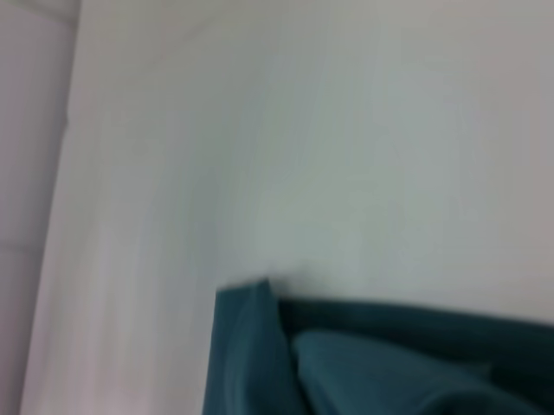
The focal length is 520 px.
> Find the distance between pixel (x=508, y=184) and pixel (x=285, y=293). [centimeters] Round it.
17 centimeters
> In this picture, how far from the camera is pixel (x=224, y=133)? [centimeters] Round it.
48 centimeters
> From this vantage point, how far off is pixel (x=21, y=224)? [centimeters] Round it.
94 centimeters
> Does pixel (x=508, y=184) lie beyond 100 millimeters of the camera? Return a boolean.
True
